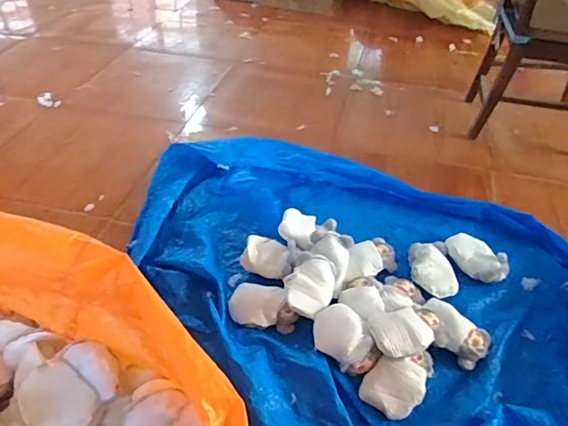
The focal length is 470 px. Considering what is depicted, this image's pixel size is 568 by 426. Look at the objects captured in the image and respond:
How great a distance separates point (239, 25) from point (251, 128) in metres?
0.794

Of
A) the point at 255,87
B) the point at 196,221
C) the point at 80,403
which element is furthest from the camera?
the point at 255,87

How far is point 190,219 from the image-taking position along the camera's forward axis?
143.2 centimetres

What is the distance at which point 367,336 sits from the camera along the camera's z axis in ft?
3.505

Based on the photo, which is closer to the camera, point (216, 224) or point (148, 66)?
point (216, 224)

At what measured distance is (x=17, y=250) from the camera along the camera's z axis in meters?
0.791

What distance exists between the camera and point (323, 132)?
1.861 meters

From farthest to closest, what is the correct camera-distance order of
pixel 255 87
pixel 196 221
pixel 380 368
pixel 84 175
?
pixel 255 87, pixel 84 175, pixel 196 221, pixel 380 368

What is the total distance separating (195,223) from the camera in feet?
4.658

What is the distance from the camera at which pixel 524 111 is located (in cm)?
178.1

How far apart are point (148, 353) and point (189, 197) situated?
683mm

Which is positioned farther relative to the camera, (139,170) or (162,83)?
(162,83)

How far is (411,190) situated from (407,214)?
0.090 m

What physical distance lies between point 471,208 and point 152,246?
983 millimetres

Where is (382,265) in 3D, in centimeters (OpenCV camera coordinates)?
(27.1, 14.4, 128.3)

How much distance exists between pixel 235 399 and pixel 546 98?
1.986 meters

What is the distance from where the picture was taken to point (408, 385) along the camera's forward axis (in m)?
1.016

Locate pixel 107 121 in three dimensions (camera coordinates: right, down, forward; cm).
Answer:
(-71.4, -37.1, 189.1)

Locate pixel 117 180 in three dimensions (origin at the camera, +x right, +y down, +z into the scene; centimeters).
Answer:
(-57.8, -11.3, 162.5)

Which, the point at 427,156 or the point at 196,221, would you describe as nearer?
the point at 196,221

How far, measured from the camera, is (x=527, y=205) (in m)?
1.714

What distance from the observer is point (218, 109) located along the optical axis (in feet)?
6.587

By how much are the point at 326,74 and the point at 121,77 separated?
92.7 centimetres
